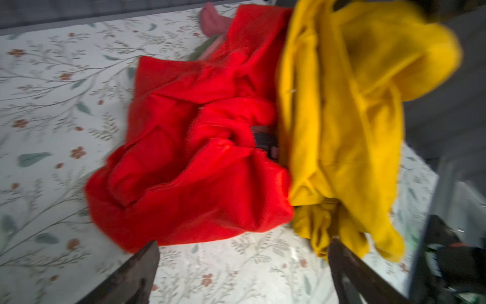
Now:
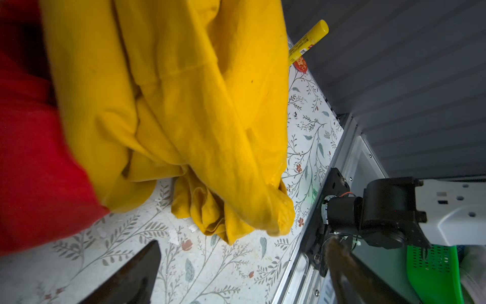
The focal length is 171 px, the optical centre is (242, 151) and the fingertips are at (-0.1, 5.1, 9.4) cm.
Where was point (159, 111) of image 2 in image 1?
[331, 173]
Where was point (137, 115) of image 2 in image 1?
[314, 171]
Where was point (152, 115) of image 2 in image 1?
[324, 173]
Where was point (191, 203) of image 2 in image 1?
[314, 226]
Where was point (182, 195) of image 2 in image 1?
[304, 220]
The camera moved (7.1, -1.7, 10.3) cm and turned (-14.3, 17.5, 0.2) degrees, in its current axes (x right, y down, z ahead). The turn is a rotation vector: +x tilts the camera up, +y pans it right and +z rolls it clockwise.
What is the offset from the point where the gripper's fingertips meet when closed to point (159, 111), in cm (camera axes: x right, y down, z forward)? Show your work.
In image 1: (331, 173)
Lens distortion: small
With the camera's turn undone = (331, 173) rotated by (14.3, -17.5, -0.2) degrees = (272, 130)
Parallax in x = 272 - 159 = 113 px
Pixels from centre = 272 - 242 = 30 px
Depth = (focal length * move right - pixels from centre * move ahead) / parallax = (171 * 7.1 - 30 * 10.3) / 113 = (1214.1 - 309) / 113 = 905.1 / 113 = 8.0 cm
Right of the camera ~ -3.9 cm
Down from the camera ~ -1.7 cm
From the fingertips = (right, down, depth) - fingertips = (-3.9, -1.7, 8.0) - (-0.1, 5.1, 9.4) = (-3.8, -6.8, -1.4) cm
Between the fingers? no
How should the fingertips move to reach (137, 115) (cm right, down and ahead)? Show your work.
In image 1: (314, 171)
Lens distortion: small
With the camera's turn undone = (314, 171) rotated by (14.3, -17.5, -0.2) degrees = (258, 128)
Parallax in x = 258 - 137 = 121 px
Pixels from centre = 258 - 242 = 16 px
Depth = (focal length * move right - pixels from centre * move ahead) / parallax = (171 * 7.1 - 16 * 10.3) / 121 = (1214.1 - 164.8) / 121 = 1049.3 / 121 = 8.7 cm
Right of the camera = (x - centre x) * depth / focal length = (137 - 242) * 8.7 / 171 = -5.3 cm
Down from the camera = (y - centre y) * depth / focal length = (115 - 151) * 8.7 / 171 = -1.8 cm
From the fingertips = (right, down, depth) - fingertips = (-5.3, -1.8, 8.7) - (-0.1, 5.1, 9.4) = (-5.2, -6.9, -0.7) cm
Between the fingers? no
